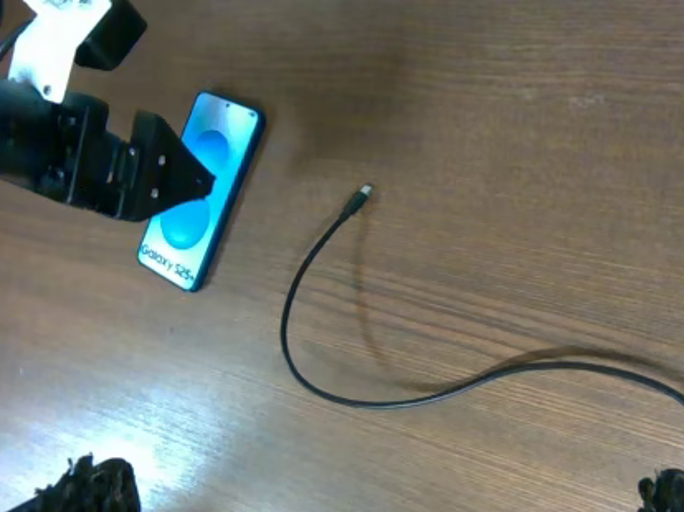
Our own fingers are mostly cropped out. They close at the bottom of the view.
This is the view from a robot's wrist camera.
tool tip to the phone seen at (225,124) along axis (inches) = 15
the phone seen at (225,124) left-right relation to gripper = left
